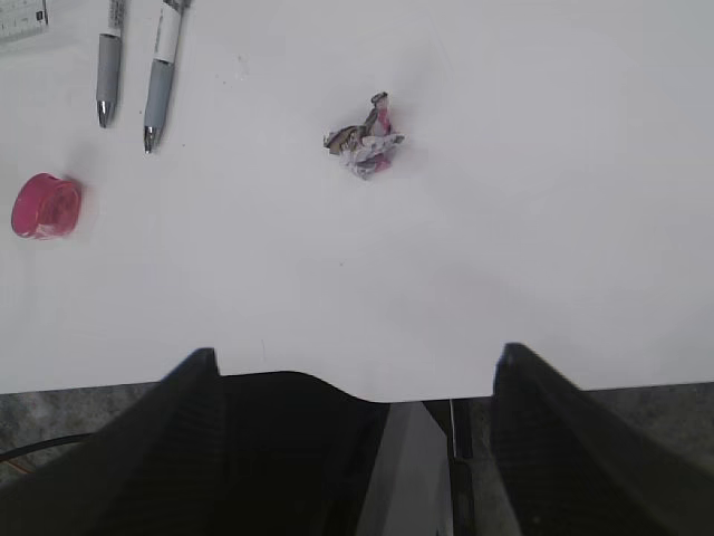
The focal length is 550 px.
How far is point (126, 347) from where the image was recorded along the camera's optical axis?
1.199 feet

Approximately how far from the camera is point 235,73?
0.335 m

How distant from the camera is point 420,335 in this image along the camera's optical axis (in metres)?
0.329

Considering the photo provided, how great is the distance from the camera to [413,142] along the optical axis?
0.319 m

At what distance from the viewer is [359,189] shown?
32.7cm

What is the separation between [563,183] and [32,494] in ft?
0.954

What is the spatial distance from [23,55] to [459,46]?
0.917ft

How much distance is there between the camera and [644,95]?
29.5 centimetres

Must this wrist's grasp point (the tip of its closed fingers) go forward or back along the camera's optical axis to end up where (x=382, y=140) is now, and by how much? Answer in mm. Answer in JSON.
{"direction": "forward", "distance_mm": 155}

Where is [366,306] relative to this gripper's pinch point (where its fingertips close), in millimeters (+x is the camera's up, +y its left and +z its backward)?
(-11, -5, -212)

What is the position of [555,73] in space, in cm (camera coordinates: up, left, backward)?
(9.5, -10.7, -30.2)

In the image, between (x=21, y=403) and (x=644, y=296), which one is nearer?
(x=644, y=296)

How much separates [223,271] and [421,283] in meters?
0.125

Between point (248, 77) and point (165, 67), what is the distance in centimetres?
5.0

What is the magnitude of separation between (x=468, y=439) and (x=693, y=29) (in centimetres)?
90.3

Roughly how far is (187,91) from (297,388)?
0.200 metres

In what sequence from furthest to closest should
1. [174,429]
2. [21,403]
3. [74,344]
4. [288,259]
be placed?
[21,403] → [74,344] → [288,259] → [174,429]

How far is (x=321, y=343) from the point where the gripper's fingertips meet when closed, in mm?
223

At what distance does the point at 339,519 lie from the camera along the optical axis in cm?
66.2

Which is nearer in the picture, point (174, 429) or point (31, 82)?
point (174, 429)

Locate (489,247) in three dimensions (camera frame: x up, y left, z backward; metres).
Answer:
(-0.001, -0.075, -0.317)

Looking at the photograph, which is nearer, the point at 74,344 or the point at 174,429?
the point at 174,429

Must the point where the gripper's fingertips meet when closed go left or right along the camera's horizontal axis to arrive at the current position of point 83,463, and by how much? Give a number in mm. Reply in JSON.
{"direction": "left", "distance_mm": 37}

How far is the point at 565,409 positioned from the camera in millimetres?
89

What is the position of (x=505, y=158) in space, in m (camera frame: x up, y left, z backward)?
(0.050, -0.083, -0.310)

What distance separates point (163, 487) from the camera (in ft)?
0.287

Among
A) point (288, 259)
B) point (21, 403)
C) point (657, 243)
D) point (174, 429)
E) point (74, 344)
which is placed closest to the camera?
point (174, 429)
